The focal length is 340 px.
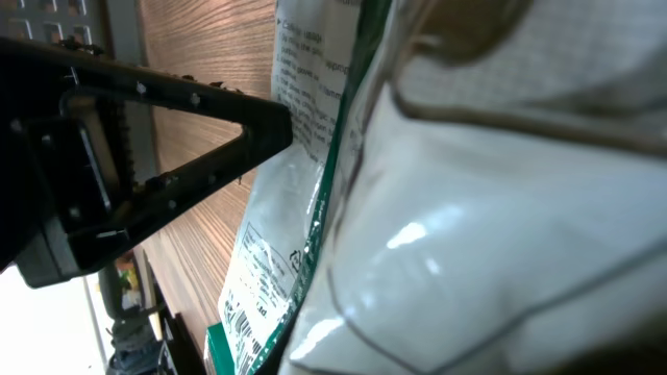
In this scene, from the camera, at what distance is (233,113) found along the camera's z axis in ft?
0.373

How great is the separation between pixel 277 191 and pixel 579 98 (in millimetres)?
114

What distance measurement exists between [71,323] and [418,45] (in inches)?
114.49

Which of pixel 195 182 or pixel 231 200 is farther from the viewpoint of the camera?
pixel 231 200

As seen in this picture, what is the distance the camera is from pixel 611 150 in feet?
0.157

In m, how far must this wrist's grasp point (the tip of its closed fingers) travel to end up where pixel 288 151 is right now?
0.065

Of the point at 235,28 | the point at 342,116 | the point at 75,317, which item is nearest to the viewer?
the point at 342,116

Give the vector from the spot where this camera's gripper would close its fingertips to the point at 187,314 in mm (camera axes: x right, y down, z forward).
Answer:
(-180, 125, 328)

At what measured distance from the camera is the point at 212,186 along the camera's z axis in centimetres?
11.6

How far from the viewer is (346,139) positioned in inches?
3.93

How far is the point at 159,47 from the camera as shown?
0.291 meters

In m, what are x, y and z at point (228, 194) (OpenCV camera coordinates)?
(-0.063, 0.005, 0.209)

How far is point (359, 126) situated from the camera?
9.3 cm

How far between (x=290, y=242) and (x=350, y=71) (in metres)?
0.076

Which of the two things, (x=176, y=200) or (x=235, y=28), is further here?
(x=235, y=28)

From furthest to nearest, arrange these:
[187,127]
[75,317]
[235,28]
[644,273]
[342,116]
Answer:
[75,317]
[187,127]
[235,28]
[342,116]
[644,273]

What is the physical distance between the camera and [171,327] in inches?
17.66

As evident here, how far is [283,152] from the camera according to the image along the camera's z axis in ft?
0.453

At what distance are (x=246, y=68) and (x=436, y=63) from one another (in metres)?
0.110

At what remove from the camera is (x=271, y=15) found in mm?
131

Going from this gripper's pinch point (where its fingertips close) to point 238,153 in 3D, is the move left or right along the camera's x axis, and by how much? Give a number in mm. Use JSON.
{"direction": "left", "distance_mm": 32}

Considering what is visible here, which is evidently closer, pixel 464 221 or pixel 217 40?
pixel 464 221

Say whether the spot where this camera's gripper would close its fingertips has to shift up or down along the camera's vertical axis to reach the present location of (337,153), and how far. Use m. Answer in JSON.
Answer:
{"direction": "up", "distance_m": 0.045}

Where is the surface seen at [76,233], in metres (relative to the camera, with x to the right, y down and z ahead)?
(-0.070, 0.013, 0.092)

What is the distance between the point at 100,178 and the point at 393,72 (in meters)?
0.084

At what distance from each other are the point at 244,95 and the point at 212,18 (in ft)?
0.320

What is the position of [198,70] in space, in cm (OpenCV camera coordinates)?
(-8.5, -7.5, 21.6)
